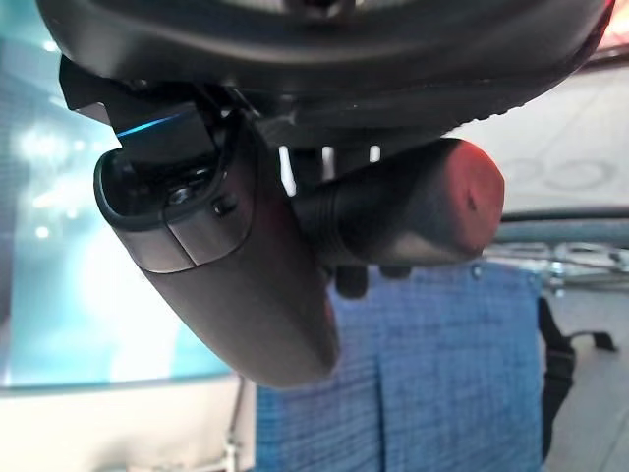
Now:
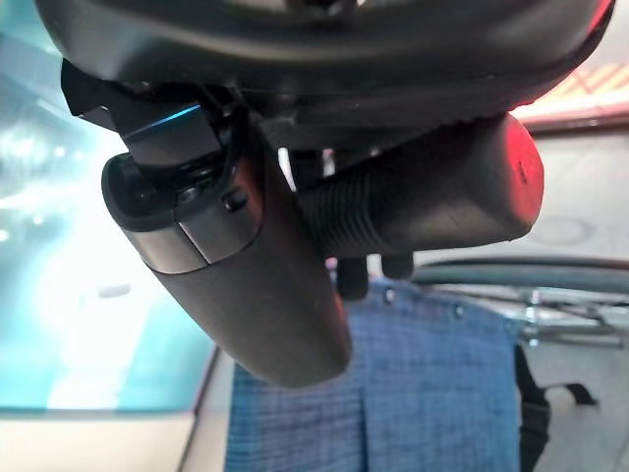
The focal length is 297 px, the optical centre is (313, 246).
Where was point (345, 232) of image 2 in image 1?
moved
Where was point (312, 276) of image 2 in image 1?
on the gripper
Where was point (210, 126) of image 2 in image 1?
on the gripper
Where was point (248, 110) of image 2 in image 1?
on the gripper
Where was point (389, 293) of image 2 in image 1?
hidden
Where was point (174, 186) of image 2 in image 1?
on the gripper
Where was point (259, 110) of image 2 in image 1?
on the gripper
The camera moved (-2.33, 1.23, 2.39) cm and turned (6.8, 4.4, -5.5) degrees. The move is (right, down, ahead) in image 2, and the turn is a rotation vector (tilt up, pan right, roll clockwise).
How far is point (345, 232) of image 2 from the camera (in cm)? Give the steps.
In image 1: it moved, so can't triangulate
Depth ≈ 8.0 cm
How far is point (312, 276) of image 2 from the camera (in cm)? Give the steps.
In image 1: it moves with the camera, so can't triangulate
Depth ≈ 7.7 cm
